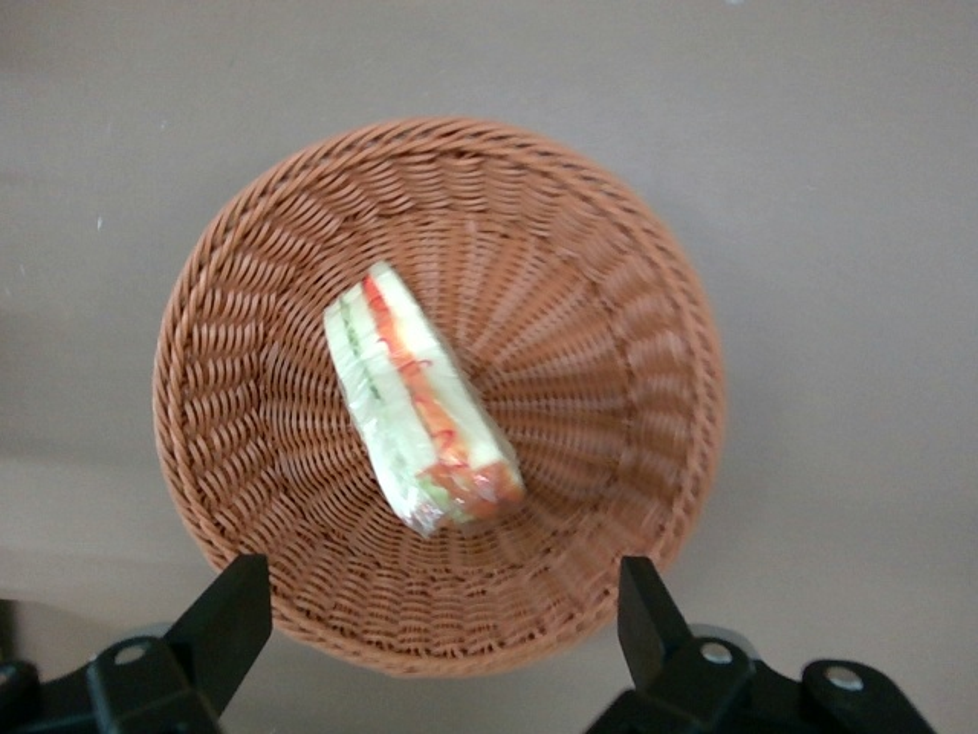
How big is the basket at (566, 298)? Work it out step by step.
Real size ≈ 29.0 cm
Opposite edges: (155, 397), (722, 397)
Size in the image = 722 − 155 = 567 px
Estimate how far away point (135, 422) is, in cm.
36.6
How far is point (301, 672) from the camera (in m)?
0.39
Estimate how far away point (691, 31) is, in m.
0.32
